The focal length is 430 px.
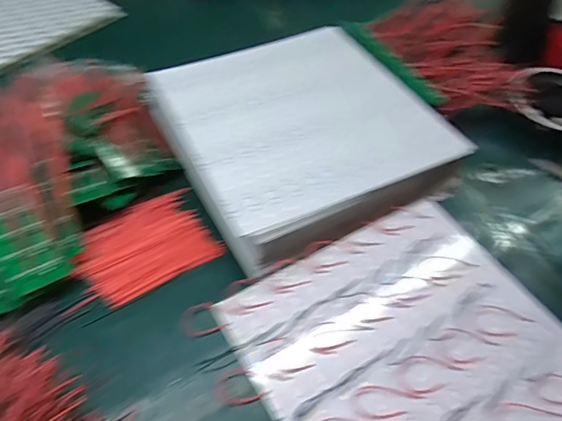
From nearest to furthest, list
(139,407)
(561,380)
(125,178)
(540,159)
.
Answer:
(139,407) < (561,380) < (125,178) < (540,159)

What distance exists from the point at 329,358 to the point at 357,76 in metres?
0.347

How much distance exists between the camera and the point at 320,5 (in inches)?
29.34

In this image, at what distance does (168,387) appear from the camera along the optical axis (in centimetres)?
35.8

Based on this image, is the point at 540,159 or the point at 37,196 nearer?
the point at 37,196

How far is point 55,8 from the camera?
681 millimetres

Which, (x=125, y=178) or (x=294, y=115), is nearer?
(x=125, y=178)

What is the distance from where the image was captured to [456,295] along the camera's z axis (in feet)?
1.414

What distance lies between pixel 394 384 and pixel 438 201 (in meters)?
0.219

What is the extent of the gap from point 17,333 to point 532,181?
58.4 centimetres

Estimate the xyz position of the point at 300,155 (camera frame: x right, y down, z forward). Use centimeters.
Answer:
(2.1, -5.9, 46.7)

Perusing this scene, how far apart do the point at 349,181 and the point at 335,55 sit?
8.56 inches

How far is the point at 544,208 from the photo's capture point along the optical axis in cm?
52.0

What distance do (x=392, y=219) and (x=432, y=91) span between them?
19.0 cm

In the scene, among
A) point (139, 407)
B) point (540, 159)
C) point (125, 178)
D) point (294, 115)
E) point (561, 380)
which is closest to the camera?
point (139, 407)

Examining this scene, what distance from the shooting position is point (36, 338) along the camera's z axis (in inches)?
14.45

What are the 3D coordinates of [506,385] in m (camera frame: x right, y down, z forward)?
(0.195, 0.152, 0.384)

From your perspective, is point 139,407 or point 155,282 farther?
point 155,282

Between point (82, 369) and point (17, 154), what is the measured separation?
0.214 m

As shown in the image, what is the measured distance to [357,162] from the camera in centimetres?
47.0

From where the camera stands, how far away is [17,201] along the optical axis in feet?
1.263

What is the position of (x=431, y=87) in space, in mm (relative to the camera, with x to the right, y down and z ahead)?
(191, -157, 561)

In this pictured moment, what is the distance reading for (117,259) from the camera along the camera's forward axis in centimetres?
41.2
